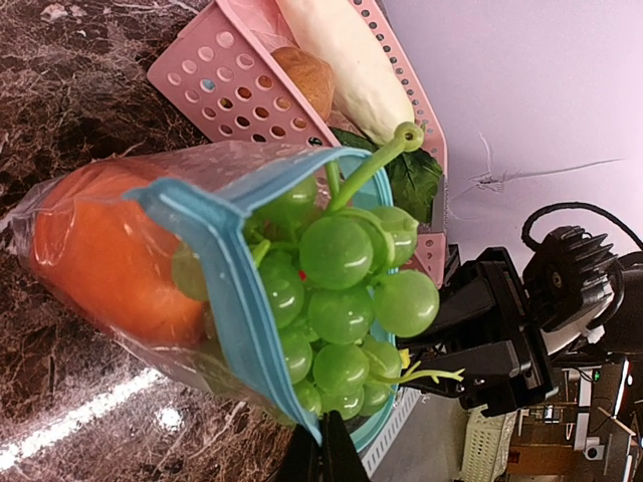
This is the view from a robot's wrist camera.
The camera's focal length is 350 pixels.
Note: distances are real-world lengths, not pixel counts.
The estimated distance from point x=581, y=80 to point x=338, y=228 is 714 millimeters.
Between point x=581, y=80 and point x=441, y=326, the nearer to the camera turns out to be point x=441, y=326.
The distance from the camera to point x=26, y=115 is 118 millimeters.
Point x=573, y=109 lies at a distance from point x=77, y=165 of about 748 millimeters.
The Euclidean distance from point x=26, y=115 to point x=463, y=413 measures 858 millimeters.
From where the picture was taken, point x=573, y=109 is about 499 millimeters away.
The distance from the camera to point x=338, y=228 is 77 millimeters.
The range from the camera to point x=463, y=413 is 667 millimeters.
